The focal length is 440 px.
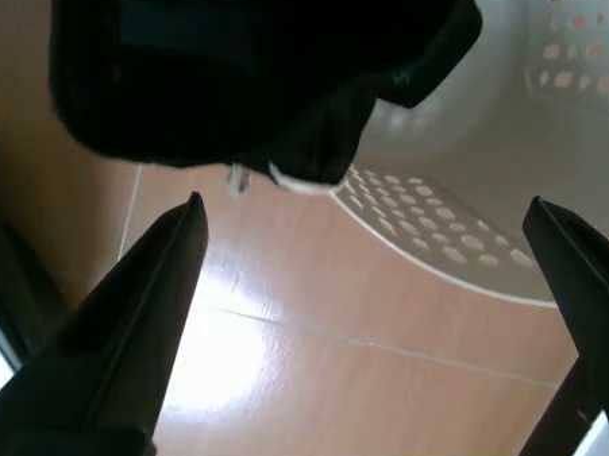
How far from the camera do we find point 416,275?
26.87 inches

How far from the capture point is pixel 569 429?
0.775 m

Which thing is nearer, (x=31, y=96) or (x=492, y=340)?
(x=31, y=96)

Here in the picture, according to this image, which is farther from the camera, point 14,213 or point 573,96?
point 14,213

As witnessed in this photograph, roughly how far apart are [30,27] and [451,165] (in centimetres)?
52.4

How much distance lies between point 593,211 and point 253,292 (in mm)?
451

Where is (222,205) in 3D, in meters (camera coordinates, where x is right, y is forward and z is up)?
(-0.112, 0.612, 0.031)

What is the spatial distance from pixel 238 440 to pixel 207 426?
2.34 inches

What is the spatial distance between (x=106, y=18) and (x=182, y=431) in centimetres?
65.6

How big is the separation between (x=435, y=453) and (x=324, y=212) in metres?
0.531

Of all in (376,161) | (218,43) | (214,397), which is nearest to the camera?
(218,43)

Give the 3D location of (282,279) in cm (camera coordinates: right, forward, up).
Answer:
(-3.1, 65.8, -7.7)

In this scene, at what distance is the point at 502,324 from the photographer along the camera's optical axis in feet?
2.411

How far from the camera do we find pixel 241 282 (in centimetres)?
65.2

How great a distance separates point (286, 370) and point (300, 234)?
234 mm

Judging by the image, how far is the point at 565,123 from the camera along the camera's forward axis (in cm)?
47.1

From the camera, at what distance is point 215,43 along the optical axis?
25.1cm

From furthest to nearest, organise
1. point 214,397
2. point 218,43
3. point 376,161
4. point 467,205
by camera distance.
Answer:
point 214,397
point 376,161
point 467,205
point 218,43

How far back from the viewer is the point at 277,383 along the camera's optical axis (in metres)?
0.718

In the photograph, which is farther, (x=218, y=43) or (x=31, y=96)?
(x=31, y=96)

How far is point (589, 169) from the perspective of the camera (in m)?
0.415

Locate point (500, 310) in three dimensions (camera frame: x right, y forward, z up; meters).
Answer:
(0.333, 0.727, -0.141)

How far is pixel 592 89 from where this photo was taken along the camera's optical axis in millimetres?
455
